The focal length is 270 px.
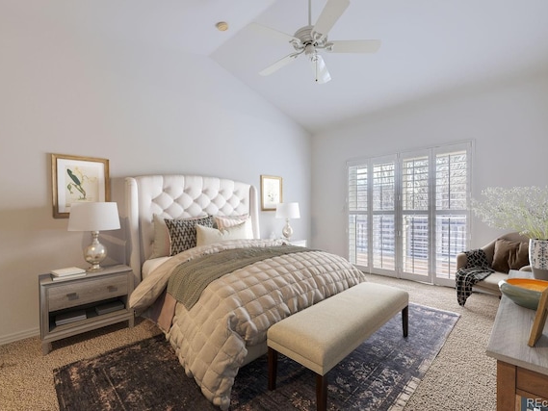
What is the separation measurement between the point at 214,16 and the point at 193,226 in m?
2.37

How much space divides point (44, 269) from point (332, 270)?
2.82 meters

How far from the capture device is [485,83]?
3365mm

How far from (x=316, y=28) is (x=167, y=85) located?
7.45ft

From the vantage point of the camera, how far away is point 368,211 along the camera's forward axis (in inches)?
183

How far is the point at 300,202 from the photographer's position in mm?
5324

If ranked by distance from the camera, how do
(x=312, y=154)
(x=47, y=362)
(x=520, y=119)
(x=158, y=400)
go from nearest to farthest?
(x=158, y=400)
(x=47, y=362)
(x=520, y=119)
(x=312, y=154)

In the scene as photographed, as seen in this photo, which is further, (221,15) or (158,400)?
(221,15)

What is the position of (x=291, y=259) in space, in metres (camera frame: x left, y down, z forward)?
(-0.16, 0.49, 2.42)

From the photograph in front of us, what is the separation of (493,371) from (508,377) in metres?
1.45

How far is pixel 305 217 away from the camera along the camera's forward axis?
543 cm

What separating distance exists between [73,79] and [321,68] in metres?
2.56

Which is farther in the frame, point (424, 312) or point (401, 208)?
point (401, 208)

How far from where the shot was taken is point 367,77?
3.67 m

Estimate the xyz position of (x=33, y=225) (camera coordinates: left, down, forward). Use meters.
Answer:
(2.33, 0.20, 2.66)

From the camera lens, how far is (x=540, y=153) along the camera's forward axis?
3107 mm

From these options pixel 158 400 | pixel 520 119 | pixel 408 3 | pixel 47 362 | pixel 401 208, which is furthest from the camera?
pixel 401 208

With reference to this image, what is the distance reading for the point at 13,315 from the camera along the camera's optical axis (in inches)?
102

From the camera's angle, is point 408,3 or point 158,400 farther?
point 408,3

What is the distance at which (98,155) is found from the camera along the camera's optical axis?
3028 millimetres

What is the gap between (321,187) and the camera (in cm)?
537

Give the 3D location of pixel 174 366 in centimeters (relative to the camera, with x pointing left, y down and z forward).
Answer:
(75, 122, 206)

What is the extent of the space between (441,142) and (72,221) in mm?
4581
